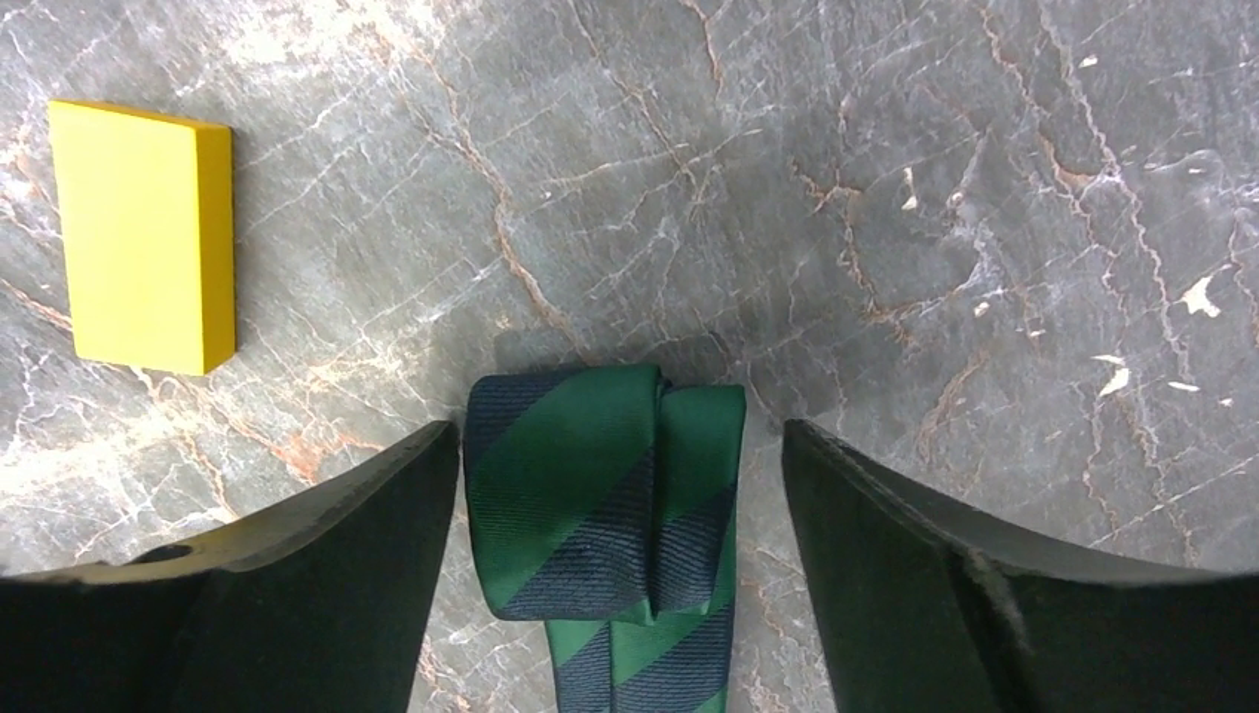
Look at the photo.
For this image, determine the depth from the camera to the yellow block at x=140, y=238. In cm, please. Roughly 12.2 centimetres from the viewpoint.
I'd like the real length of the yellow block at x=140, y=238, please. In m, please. around 0.050 metres
